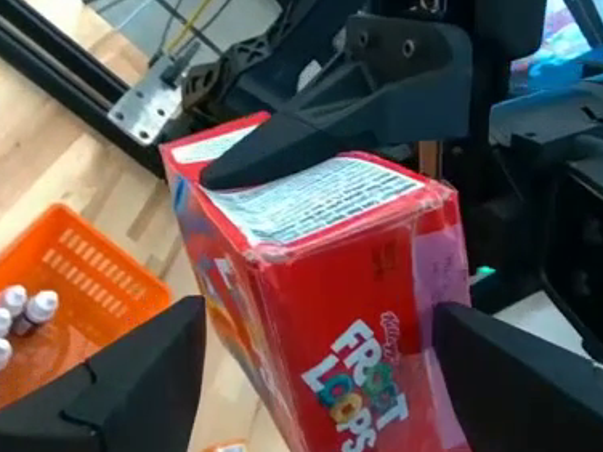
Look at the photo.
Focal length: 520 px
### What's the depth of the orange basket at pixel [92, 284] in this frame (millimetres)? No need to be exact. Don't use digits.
Three hundred ninety-four millimetres

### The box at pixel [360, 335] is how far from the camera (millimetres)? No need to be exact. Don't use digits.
Ninety-nine millimetres

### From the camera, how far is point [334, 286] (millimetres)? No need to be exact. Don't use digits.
Ninety-five millimetres

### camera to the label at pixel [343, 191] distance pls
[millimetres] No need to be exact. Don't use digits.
One hundred thirteen millimetres

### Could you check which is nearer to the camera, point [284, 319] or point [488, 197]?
Point [284, 319]

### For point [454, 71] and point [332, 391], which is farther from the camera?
Point [454, 71]

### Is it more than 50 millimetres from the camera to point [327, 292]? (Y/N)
Y

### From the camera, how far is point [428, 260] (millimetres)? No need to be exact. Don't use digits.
One hundred millimetres

